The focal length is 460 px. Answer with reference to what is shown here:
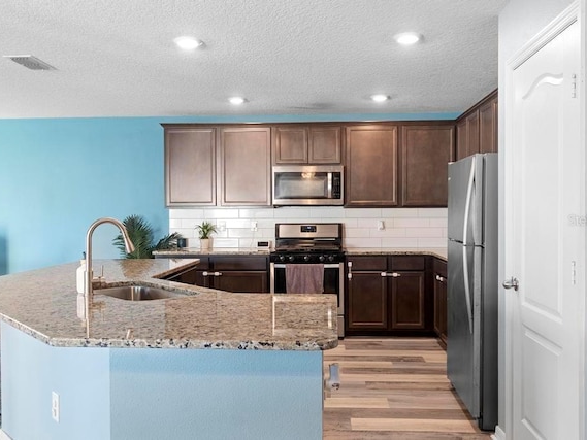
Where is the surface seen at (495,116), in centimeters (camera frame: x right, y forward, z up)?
(159, 359, 81)

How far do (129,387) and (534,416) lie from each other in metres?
1.81

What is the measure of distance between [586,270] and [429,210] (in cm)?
340

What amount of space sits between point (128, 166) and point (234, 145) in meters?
1.33

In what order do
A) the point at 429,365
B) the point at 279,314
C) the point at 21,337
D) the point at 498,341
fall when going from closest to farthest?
1. the point at 279,314
2. the point at 21,337
3. the point at 498,341
4. the point at 429,365

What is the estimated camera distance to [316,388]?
4.92ft

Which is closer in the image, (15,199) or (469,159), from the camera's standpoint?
(469,159)

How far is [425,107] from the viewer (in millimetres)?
4683

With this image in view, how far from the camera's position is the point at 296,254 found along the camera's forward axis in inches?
182

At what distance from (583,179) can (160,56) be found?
2.67 meters

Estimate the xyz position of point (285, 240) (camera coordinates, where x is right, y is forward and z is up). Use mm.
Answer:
(-90, 5041, -226)

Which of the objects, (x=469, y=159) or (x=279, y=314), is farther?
(x=469, y=159)

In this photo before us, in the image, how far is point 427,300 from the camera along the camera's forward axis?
4.53 meters

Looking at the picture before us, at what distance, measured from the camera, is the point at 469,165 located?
2.77 m

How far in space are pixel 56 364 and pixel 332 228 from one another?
3.55m

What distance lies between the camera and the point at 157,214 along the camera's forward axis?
5.27 m

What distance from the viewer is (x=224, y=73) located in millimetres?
3571

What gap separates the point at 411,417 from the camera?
2.84 m

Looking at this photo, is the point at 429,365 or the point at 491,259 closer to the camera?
the point at 491,259

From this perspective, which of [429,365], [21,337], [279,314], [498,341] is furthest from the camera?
[429,365]

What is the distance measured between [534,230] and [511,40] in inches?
39.4

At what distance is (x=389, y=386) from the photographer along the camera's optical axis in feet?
10.9

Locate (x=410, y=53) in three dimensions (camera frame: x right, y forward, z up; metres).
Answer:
(0.79, 3.12, 1.14)
